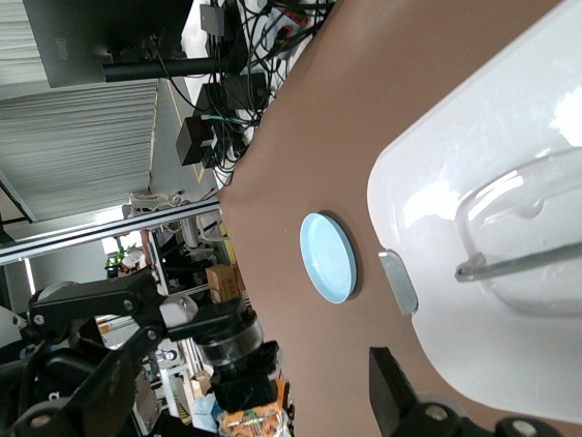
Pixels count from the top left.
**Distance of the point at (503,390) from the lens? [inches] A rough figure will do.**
~13 in

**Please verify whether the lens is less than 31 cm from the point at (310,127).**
No

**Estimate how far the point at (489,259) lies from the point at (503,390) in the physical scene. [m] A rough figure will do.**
~0.11 m

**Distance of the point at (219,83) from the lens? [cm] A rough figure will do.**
~109 cm

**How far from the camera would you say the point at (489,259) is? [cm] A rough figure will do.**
~30 cm

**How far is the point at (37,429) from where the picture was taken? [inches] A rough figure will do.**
~4 in

